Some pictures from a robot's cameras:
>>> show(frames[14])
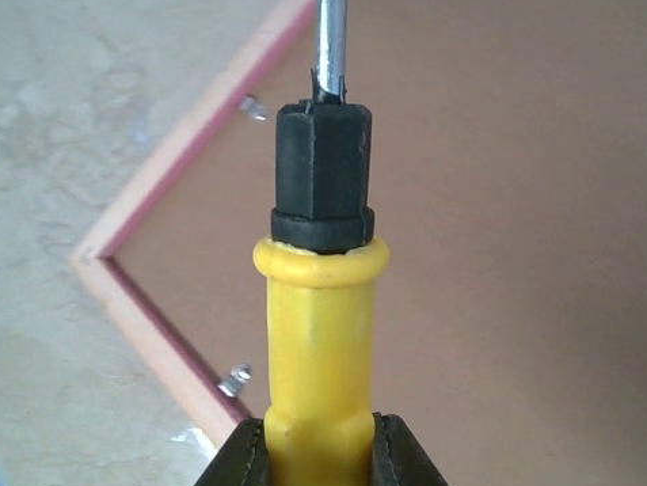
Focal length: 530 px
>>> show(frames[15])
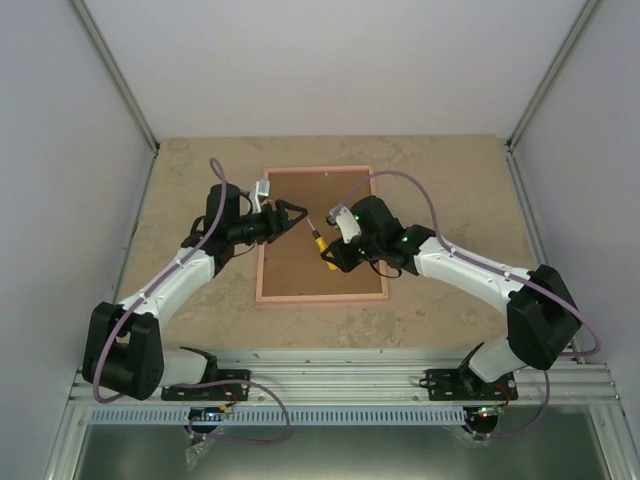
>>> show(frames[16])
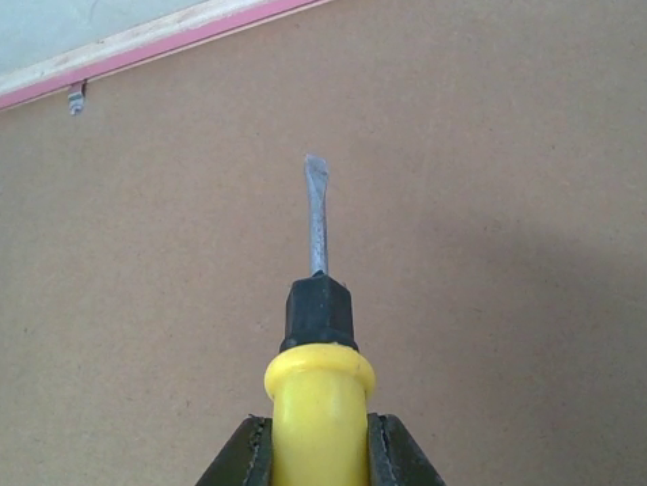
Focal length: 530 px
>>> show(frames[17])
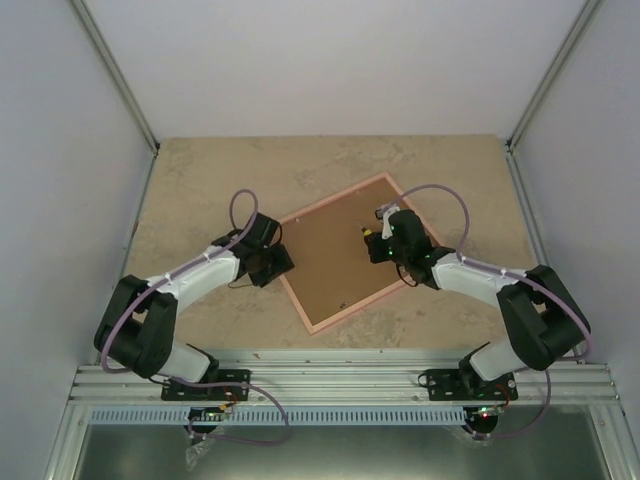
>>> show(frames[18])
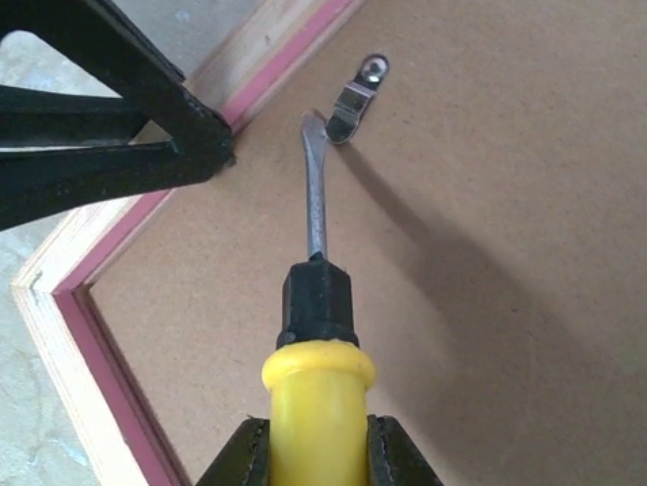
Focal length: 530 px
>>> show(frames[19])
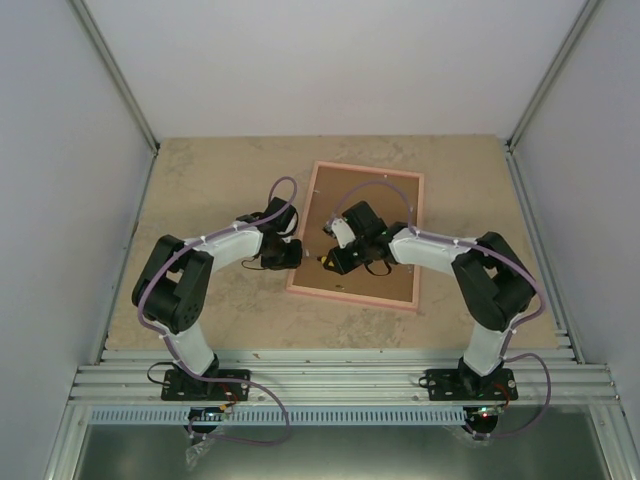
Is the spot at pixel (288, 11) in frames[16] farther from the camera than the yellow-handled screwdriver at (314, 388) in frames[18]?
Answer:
Yes
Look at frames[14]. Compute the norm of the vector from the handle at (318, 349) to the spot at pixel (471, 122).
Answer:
19 cm
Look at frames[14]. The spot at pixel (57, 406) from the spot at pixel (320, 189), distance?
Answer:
27 cm
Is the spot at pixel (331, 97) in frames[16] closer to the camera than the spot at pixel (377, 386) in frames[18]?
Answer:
No
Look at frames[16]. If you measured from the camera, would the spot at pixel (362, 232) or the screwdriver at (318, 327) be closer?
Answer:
The screwdriver at (318, 327)
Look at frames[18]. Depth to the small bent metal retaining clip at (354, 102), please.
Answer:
13 cm
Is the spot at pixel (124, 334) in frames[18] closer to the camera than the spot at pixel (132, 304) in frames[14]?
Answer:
Yes
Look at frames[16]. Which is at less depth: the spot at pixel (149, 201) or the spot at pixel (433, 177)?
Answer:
The spot at pixel (433, 177)
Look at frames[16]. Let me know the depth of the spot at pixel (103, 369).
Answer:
19 cm
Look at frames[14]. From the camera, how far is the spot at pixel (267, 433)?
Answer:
8 cm
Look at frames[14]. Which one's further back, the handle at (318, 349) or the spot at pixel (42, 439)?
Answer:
The spot at pixel (42, 439)
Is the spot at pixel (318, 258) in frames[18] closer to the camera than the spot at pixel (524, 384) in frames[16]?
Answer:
Yes
